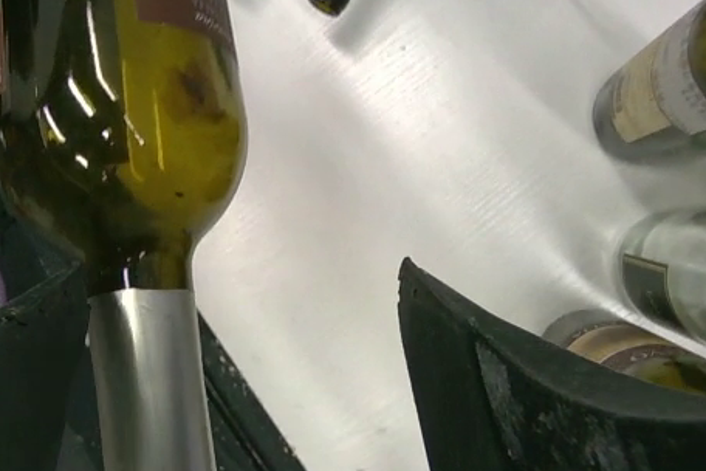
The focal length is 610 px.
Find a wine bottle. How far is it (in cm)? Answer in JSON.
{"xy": [116, 85], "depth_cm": 14.8}
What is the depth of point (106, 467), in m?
0.147
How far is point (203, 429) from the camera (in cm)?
15.0
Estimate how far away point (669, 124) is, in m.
0.309
